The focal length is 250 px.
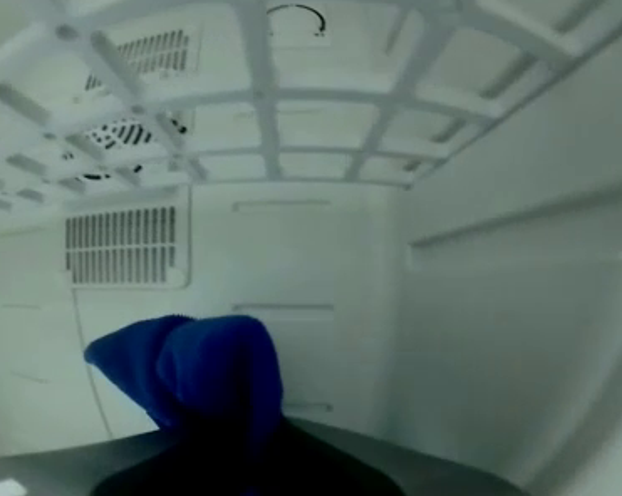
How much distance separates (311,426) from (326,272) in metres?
0.084

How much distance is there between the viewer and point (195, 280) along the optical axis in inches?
5.42

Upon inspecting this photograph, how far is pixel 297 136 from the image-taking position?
9.3cm

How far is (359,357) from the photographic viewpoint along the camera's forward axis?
0.141 m

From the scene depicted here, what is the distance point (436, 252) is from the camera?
0.111m

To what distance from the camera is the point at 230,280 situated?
140mm

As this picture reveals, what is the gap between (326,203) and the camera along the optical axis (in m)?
0.149

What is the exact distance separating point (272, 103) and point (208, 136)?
0.032 meters

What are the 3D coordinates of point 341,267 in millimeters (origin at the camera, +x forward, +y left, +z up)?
(146, -17, -11)

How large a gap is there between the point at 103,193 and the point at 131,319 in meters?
0.079

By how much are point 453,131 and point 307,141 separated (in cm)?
5.7

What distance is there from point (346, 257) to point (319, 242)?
17 mm

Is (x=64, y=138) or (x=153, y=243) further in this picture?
(x=153, y=243)

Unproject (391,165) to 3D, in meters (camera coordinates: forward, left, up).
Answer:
(0.137, -0.043, 0.045)

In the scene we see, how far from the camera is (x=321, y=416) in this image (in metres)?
0.134

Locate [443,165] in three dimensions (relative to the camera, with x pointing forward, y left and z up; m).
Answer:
(0.104, -0.056, 0.035)

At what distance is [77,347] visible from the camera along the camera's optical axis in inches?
4.71

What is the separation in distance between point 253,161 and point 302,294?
8.1cm

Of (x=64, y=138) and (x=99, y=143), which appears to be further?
(x=99, y=143)

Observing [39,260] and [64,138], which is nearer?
[64,138]

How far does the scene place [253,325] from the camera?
9.3 centimetres
